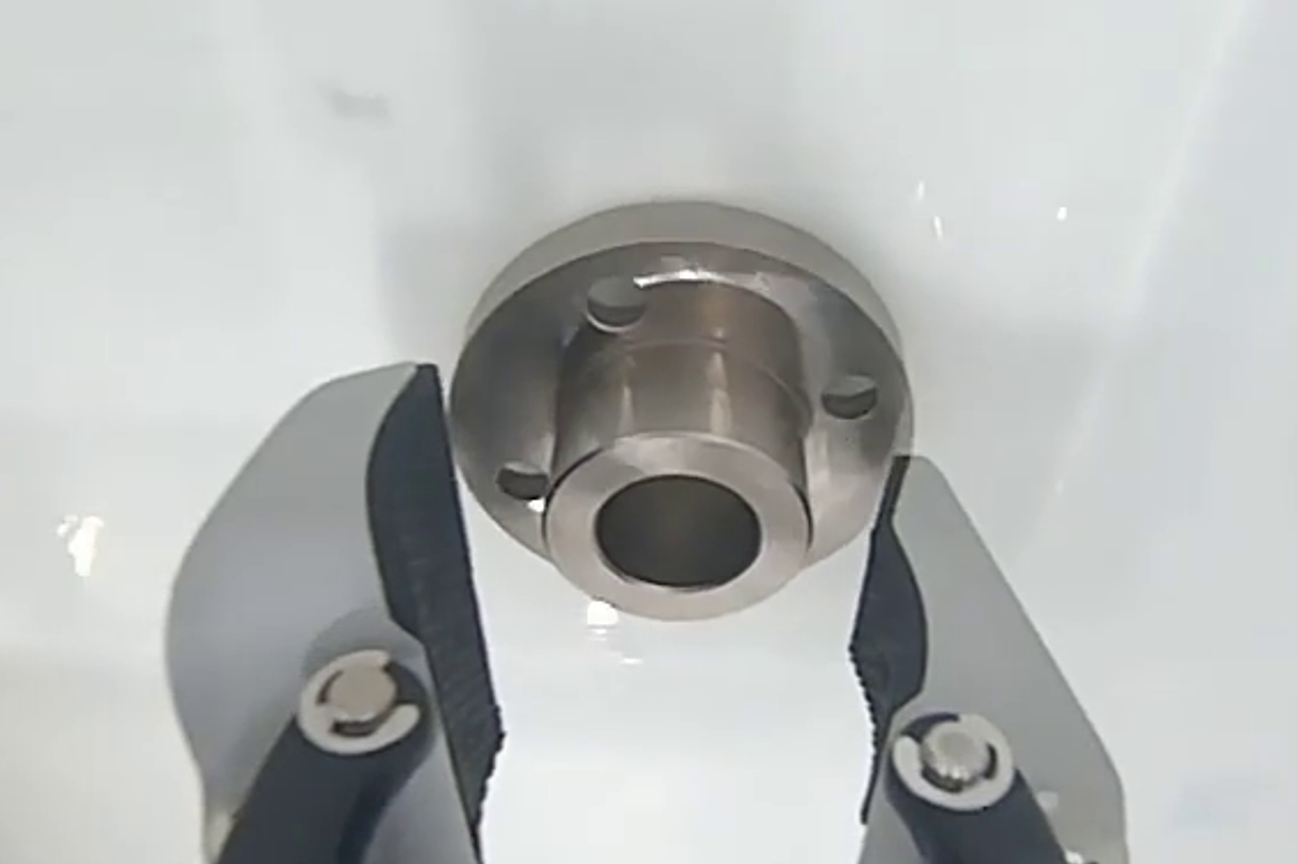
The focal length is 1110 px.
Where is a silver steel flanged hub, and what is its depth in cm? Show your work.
Position in the image: (676, 305)
Endpoints: (498, 521), (865, 282)
Apparent size = sqrt((865 - 498)**2 + (521 - 282)**2) = 438 px
Physical size ~ 5.2 cm
Distance = focal length * physical size / apparent size = 1110 * 5.2 / 438 = 13.2 cm
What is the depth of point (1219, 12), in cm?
10.7
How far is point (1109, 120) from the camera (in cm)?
11.5
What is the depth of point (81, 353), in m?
0.137
